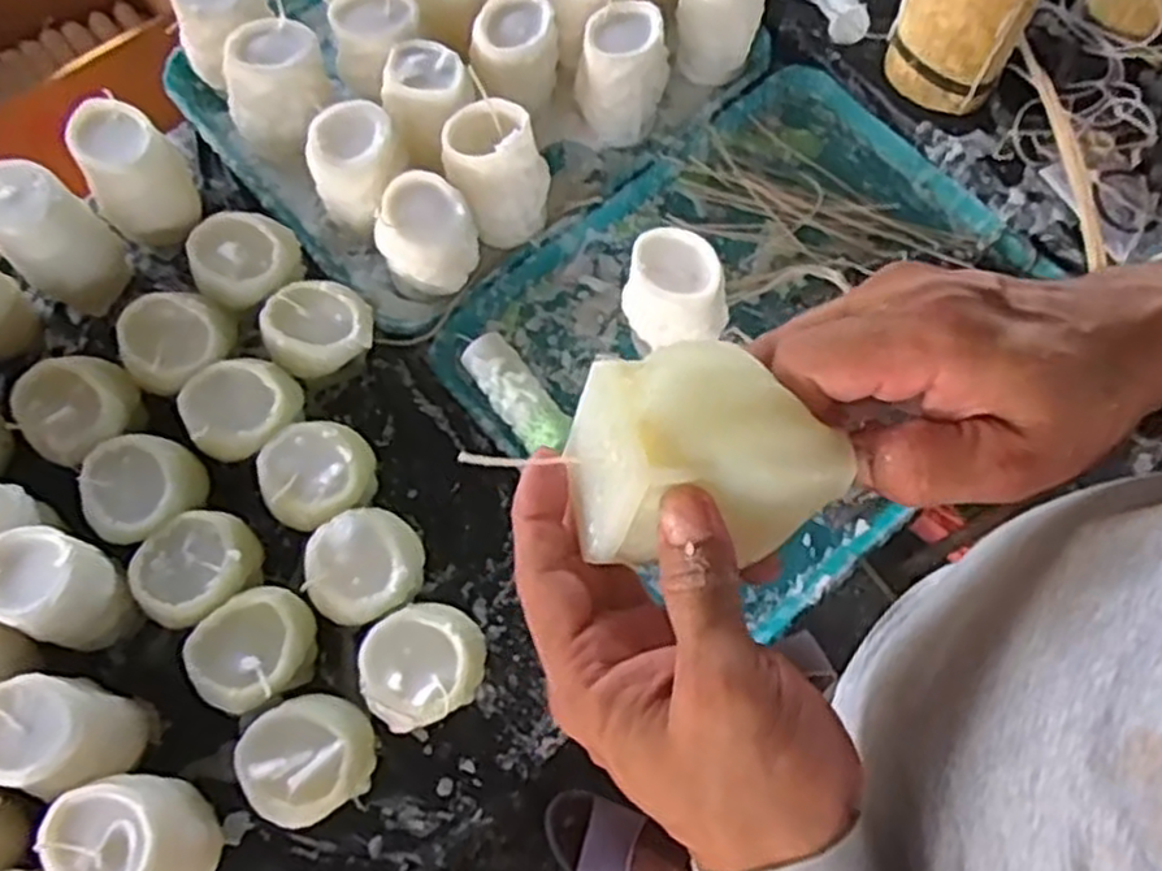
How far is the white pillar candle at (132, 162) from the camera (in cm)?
67.8
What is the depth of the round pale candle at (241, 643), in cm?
59.1
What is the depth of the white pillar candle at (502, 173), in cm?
69.3
